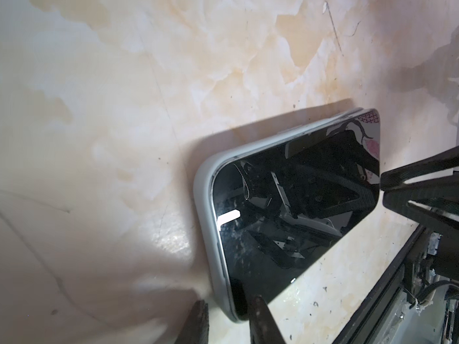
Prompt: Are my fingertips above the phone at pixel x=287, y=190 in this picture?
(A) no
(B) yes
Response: (A) no

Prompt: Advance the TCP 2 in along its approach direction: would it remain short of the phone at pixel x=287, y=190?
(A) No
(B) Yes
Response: (A) No

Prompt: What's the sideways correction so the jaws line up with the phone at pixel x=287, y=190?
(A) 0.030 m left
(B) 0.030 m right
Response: (B) 0.030 m right

